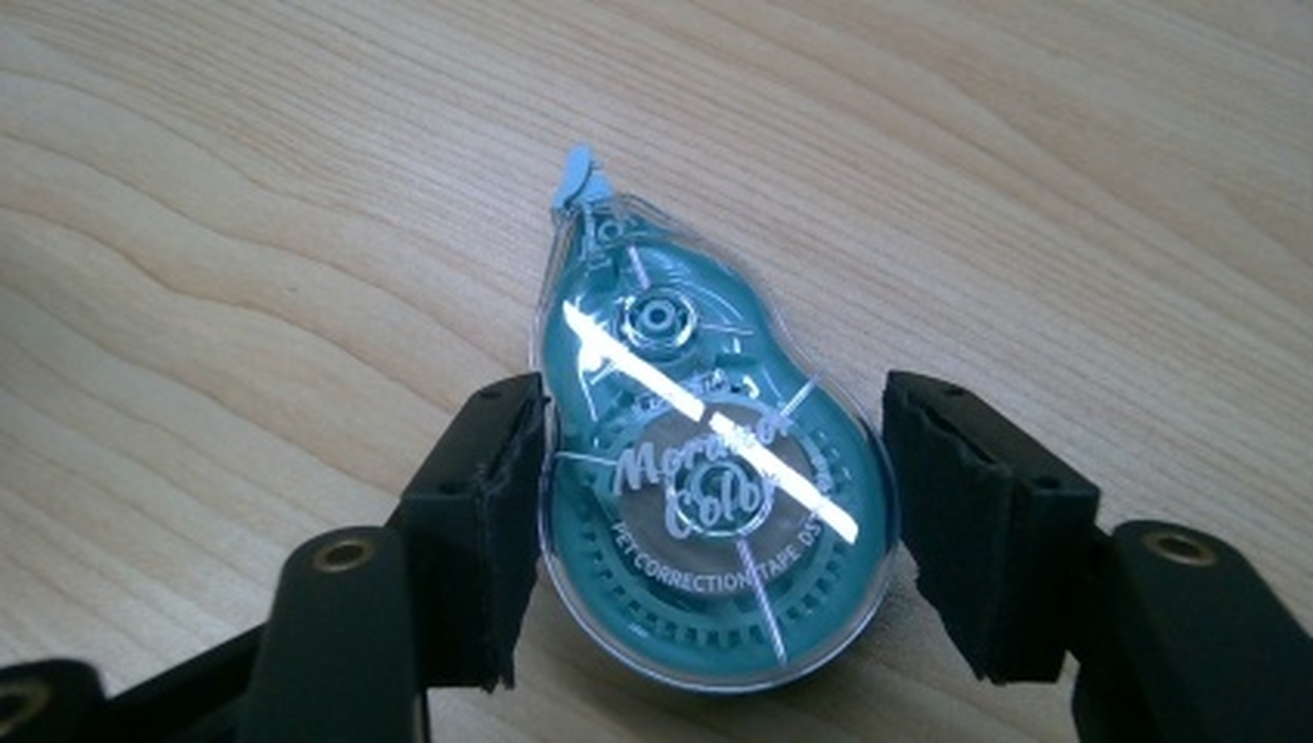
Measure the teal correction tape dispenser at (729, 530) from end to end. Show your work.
Actual size ≈ 5.8 cm
Edge pixels: (543, 304), (832, 655)
Size in pixels = √((832 − 543)² + (655 − 304)²) = 455 px
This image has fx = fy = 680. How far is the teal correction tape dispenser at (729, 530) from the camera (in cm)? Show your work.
Depth = focal length × actual size ÷ size in pixels = 680 × 5.8 ÷ 455 = 8.7 cm
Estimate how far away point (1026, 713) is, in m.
0.107
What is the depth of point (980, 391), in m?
0.126
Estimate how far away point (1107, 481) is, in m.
0.120
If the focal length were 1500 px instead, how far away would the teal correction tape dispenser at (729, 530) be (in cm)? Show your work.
Depth = focal length × actual size ÷ size in pixels = 1500 × 5.8 ÷ 455 = 19.1 cm
